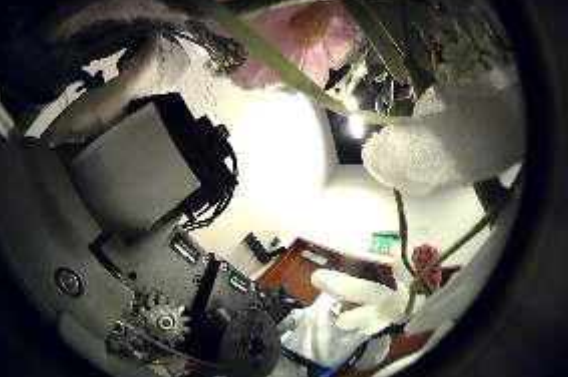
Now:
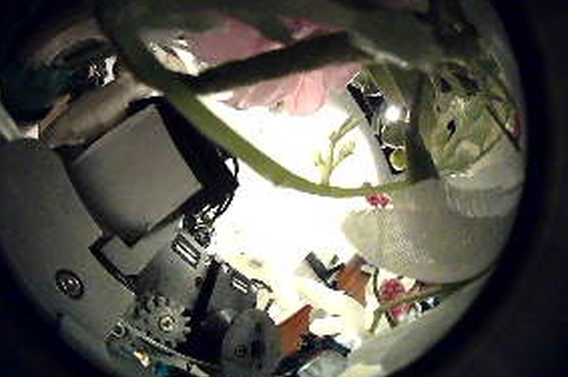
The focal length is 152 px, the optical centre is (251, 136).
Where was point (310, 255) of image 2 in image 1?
[247, 237]
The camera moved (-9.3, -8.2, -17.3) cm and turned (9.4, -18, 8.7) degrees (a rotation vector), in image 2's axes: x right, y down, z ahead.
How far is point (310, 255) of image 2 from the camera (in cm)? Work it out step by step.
In image 1: (247, 237)
Lens distortion: too large to triangulate
Depth ≈ 117.8 cm
